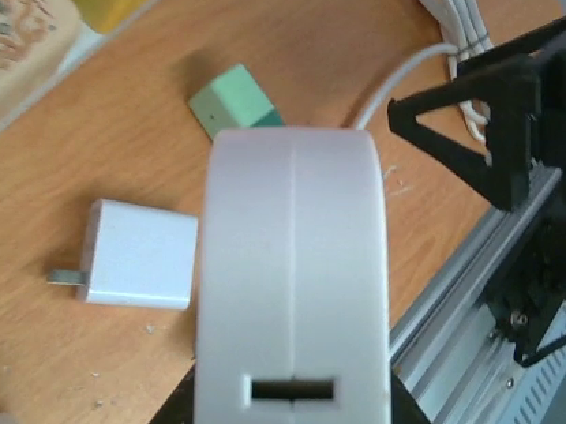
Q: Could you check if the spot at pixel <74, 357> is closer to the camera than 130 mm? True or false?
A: False.
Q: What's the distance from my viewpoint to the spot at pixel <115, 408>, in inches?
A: 10.7 in.
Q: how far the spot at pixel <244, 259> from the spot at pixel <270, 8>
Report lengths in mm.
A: 330 mm.
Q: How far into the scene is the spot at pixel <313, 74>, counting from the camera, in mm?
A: 370 mm.
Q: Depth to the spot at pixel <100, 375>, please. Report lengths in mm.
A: 269 mm.
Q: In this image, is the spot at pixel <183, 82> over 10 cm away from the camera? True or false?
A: True.
